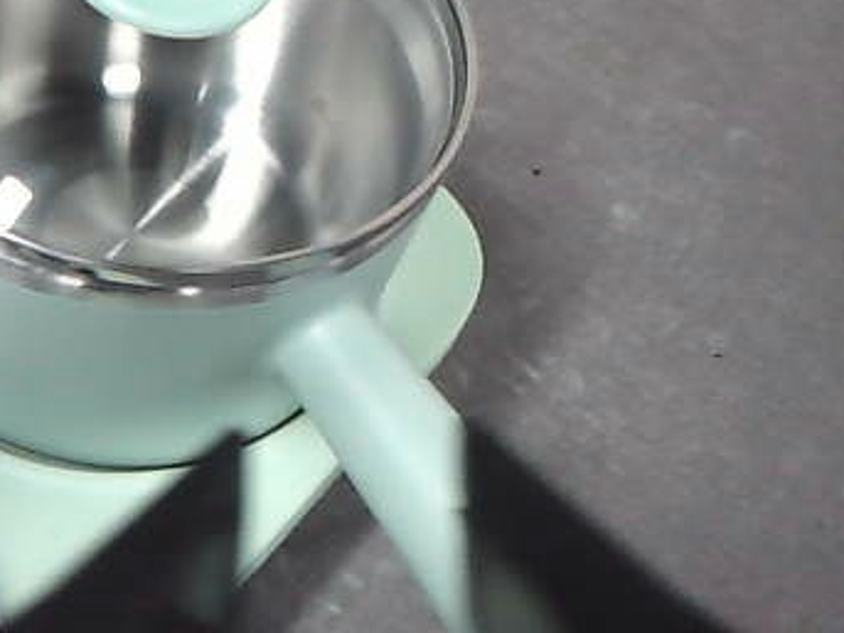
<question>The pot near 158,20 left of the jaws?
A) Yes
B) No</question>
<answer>A</answer>
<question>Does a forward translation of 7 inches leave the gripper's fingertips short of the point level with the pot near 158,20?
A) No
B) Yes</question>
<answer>A</answer>
